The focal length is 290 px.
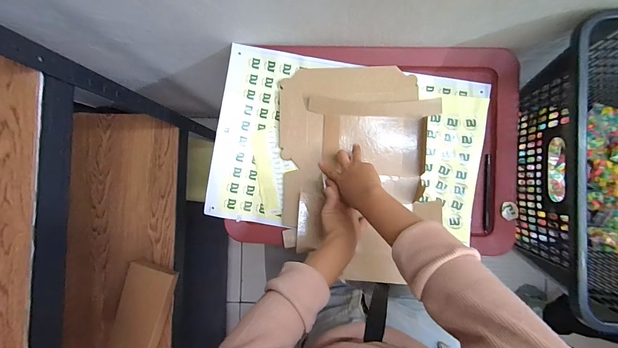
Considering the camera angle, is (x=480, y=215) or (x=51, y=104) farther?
(x=480, y=215)

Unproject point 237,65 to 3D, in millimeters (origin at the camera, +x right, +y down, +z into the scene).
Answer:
(-135, -206, 546)

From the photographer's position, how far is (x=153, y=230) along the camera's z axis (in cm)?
74.0

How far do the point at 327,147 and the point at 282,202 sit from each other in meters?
0.135

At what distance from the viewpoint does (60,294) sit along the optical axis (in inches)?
17.01

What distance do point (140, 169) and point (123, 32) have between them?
0.349 meters

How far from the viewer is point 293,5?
1.397 feet

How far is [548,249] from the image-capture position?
456 millimetres

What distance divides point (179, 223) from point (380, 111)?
58.5 cm

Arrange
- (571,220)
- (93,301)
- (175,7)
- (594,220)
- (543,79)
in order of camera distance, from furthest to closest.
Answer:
(93,301), (594,220), (543,79), (175,7), (571,220)

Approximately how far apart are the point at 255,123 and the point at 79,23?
0.338 metres

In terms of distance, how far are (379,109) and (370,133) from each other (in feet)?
0.153

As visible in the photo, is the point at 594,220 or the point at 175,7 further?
the point at 594,220

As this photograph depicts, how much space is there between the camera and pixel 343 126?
54.2 centimetres

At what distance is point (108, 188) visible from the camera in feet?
2.486

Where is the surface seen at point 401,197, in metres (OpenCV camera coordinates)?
(0.169, 0.043, 0.525)

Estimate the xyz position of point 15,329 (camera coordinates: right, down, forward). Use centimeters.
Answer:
(-36.8, 19.5, 36.1)

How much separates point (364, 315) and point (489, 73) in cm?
46.8

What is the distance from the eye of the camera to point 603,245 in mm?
648

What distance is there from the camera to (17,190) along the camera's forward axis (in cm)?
37.3

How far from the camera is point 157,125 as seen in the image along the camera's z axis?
75.2 cm

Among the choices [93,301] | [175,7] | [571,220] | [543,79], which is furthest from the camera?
[93,301]
